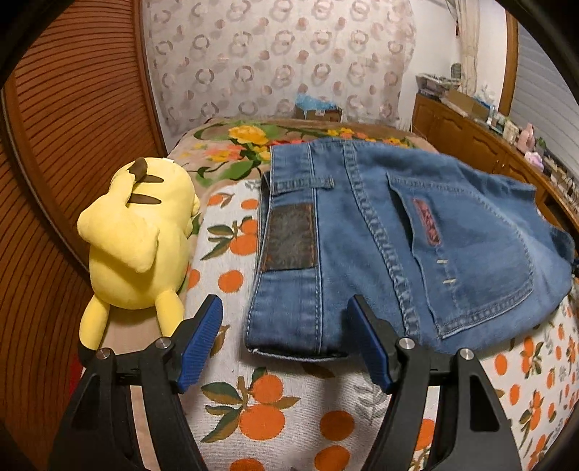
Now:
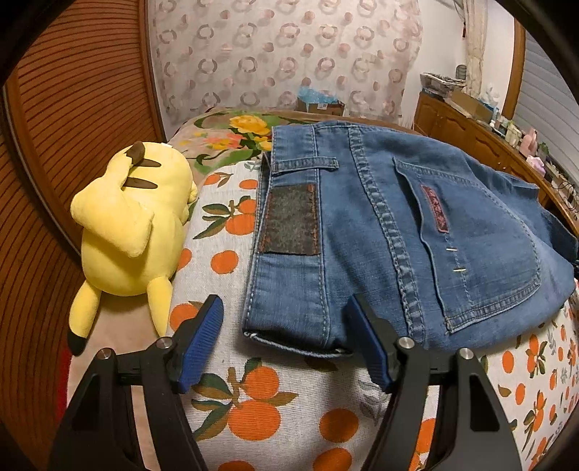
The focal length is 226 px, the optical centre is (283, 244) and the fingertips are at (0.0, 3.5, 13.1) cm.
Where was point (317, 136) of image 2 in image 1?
[314, 155]
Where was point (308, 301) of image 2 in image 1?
[301, 313]
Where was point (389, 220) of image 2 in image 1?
[382, 236]
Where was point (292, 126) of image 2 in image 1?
[289, 145]
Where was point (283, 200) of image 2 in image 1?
[283, 220]
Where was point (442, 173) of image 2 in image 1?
[434, 184]
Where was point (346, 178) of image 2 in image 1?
[341, 196]
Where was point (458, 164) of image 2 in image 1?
[451, 174]
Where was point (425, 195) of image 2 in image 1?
[417, 210]
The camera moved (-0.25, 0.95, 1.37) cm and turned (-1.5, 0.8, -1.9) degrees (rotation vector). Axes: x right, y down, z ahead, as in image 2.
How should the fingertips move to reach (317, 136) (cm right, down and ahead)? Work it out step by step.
In image 1: (314, 155)
Lens distortion: too large to triangulate
Depth by eye ~ 19.5 cm
Right of the camera ~ 3.3 cm
Down from the camera ~ -10.2 cm
Offset = (right, down, depth) - fingertips = (3.3, -10.2, 19.5) - (0.0, 3.5, 13.1) = (3.3, -13.7, 6.4) cm
Between the fingers? no
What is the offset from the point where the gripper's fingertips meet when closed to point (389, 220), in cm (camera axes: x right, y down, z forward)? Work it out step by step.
In image 1: (382, 236)
Lens distortion: too large to triangulate
Depth by eye ~ 14.2 cm
Right of the camera ~ 7.3 cm
Down from the camera ~ -1.6 cm
Offset = (right, down, depth) - fingertips = (7.3, -1.6, 14.2) - (0.0, 3.5, 13.1) = (7.3, -5.1, 1.1) cm
Between the fingers? no
